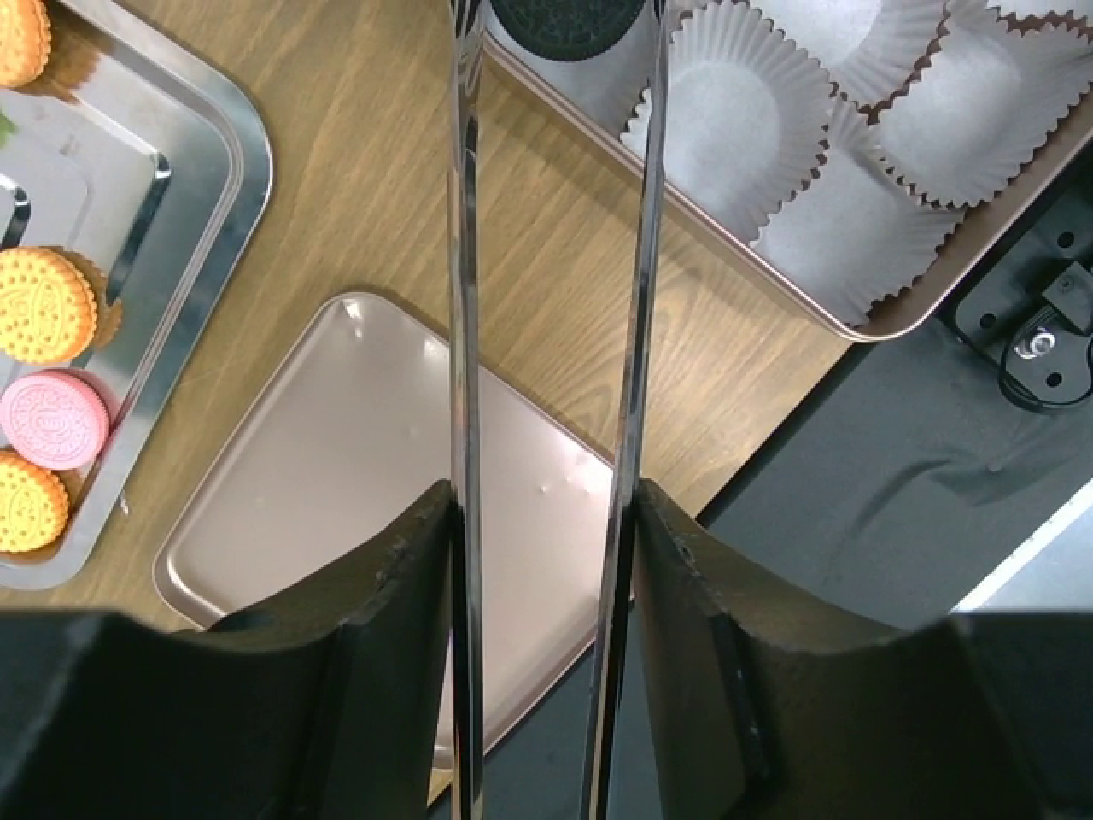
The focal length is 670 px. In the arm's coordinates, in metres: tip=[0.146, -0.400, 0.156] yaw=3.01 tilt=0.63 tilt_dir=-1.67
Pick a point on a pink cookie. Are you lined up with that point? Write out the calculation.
Pink cookie: at (55, 419)
Going straight down, the gripper lands at: (554, 373)
Gap right in the image ≈ -0.220 m
Gap up in the image ≈ -0.019 m
Image right, in the arm's axes = (cos(yaw), sin(yaw)) = (cos(3.01), sin(3.01)) = (-0.991, 0.131)
Image up, in the arm's axes = (-sin(yaw), cos(yaw)) = (-0.131, -0.991)
Move = gap right × image right + gap up × image up = -0.220 × (-0.991, 0.131) + (-0.019) × (-0.131, -0.991) = (0.221, -0.010) m
Target = tip + move = (0.146, -0.400) + (0.221, -0.010) = (0.367, -0.410) m
Distance to move = √(0.221² + (-0.010)²) = 0.221 m
Lined up (within 0.02 m)? 0.221 ≥ 0.02, so no
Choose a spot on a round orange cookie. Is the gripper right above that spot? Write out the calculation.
Round orange cookie: at (46, 299)
Going straight down, the gripper lands at: (554, 373)
Gap right in the image ≈ -0.208 m
Gap up in the image ≈ 0.034 m
Image right, in the arm's axes = (cos(yaw), sin(yaw)) = (cos(3.01), sin(3.01)) = (-0.991, 0.131)
Image up, in the arm's axes = (-sin(yaw), cos(yaw)) = (-0.131, -0.991)
Move = gap right × image right + gap up × image up = -0.208 × (-0.991, 0.131) + 0.034 × (-0.131, -0.991) = (0.202, -0.061) m
Target = tip + move = (0.146, -0.400) + (0.202, -0.061) = (0.348, -0.461) m
Distance to move = √(0.202² + (-0.061)²) = 0.211 m
Lined up (within 0.02 m)? 0.211 ≥ 0.02, so no
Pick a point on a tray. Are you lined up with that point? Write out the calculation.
Tray: at (139, 166)
Going straight down, the gripper lands at: (554, 373)
Gap right in the image ≈ -0.168 m
Gap up in the image ≈ 0.086 m
Image right, in the arm's axes = (cos(yaw), sin(yaw)) = (cos(3.01), sin(3.01)) = (-0.991, 0.131)
Image up, in the arm's axes = (-sin(yaw), cos(yaw)) = (-0.131, -0.991)
Move = gap right × image right + gap up × image up = -0.168 × (-0.991, 0.131) + 0.086 × (-0.131, -0.991) = (0.155, -0.107) m
Target = tip + move = (0.146, -0.400) + (0.155, -0.107) = (0.301, -0.507) m
Distance to move = √(0.155² + (-0.107)²) = 0.188 m
Lined up (within 0.02 m)? 0.188 ≥ 0.02, so no
